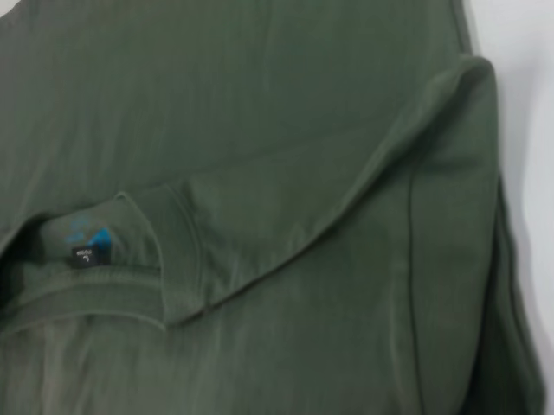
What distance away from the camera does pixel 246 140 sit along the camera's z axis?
1.014ft

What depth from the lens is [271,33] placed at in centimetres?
32.6

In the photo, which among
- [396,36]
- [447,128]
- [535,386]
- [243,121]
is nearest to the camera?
[535,386]

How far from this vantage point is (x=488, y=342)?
208 mm

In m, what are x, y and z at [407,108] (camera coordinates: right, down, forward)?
(0.057, -0.047, 0.242)

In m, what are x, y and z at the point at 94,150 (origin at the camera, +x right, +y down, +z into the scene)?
(-0.137, -0.044, 0.385)

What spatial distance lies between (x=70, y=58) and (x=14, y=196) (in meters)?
0.12

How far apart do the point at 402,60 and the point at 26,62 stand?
364 millimetres

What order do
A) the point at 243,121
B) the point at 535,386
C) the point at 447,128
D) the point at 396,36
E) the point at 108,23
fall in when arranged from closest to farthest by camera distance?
the point at 535,386 < the point at 447,128 < the point at 396,36 < the point at 243,121 < the point at 108,23

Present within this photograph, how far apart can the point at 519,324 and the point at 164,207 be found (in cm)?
21.0

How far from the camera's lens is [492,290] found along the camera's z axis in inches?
8.35

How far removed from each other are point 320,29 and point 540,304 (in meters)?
0.19

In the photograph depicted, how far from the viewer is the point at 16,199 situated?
418 millimetres

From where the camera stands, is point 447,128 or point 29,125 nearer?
point 447,128

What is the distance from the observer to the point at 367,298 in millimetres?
233

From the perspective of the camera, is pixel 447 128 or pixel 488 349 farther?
pixel 447 128

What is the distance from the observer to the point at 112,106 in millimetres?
390

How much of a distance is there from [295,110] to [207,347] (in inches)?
5.46

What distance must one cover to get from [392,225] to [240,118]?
127mm

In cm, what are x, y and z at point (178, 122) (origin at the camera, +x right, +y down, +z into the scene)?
(-6.8, -5.8, 34.6)

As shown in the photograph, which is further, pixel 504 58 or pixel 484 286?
pixel 504 58

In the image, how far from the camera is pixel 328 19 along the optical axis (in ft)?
1.00

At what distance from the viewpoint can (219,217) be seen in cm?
30.2
